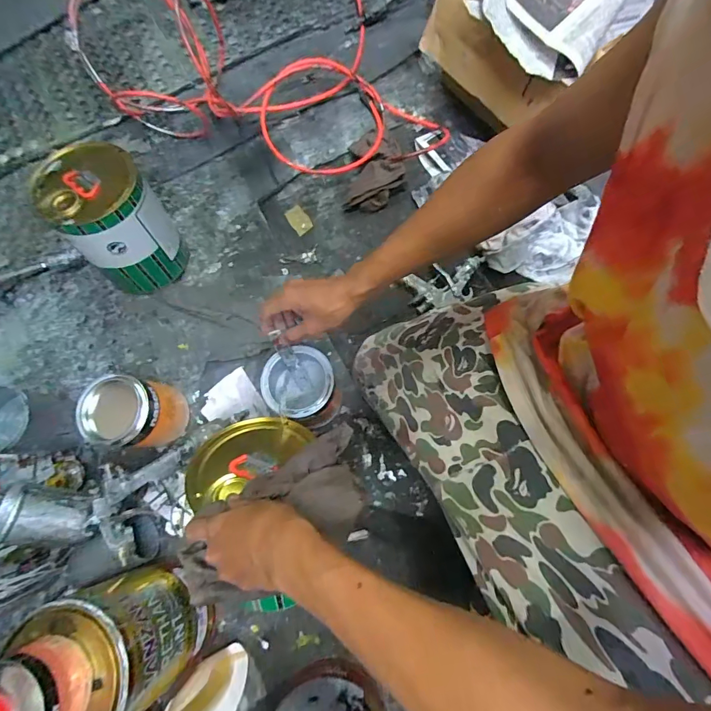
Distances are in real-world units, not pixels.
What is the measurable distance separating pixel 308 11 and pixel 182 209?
0.609m

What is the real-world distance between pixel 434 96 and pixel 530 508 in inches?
35.15

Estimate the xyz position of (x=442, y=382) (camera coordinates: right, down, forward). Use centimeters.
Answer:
(11.2, 3.4, 52.4)

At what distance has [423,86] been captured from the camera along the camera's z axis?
0.921 meters

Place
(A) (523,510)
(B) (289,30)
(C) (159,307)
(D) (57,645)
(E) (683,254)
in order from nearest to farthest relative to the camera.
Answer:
1. (E) (683,254)
2. (A) (523,510)
3. (D) (57,645)
4. (C) (159,307)
5. (B) (289,30)

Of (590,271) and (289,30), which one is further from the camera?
(289,30)

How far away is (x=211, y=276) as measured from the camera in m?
0.820

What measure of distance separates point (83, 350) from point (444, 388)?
2.269 feet

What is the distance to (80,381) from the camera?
0.765 metres

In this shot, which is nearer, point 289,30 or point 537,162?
point 537,162

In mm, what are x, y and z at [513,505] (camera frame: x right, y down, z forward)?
(148, 140, 384)

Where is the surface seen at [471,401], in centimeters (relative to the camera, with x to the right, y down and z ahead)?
(13.6, 5.4, 48.0)

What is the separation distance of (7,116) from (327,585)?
126.4cm

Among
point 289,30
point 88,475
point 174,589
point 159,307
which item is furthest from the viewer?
point 289,30

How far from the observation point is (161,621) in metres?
0.519

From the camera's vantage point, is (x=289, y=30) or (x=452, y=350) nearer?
(x=452, y=350)

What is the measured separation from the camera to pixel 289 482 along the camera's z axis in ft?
1.483

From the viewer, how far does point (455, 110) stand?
0.888 m

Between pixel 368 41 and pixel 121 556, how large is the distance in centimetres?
115.2

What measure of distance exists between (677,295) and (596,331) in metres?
0.098

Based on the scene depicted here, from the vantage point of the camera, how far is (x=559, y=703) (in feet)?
0.658

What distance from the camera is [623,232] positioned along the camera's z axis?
0.289 m

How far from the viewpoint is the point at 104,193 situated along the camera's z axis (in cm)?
64.4
